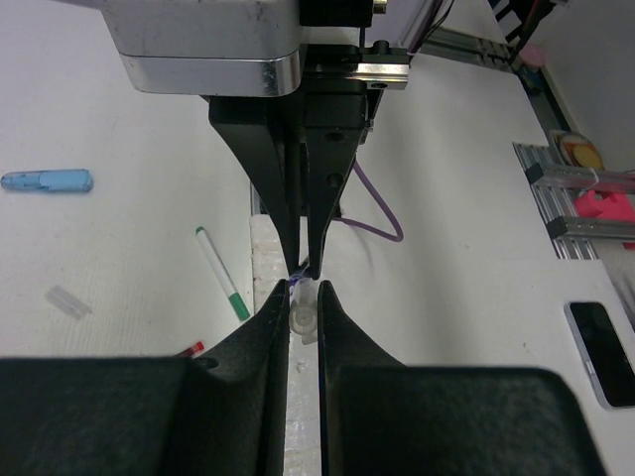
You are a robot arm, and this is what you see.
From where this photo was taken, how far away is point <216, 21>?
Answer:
7.7 cm
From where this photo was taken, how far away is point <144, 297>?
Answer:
41.1 cm
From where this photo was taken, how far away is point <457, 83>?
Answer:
78.5 cm
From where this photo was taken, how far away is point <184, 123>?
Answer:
53.0 cm
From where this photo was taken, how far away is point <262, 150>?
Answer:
15.3 cm
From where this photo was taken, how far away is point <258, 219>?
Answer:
49.4 cm
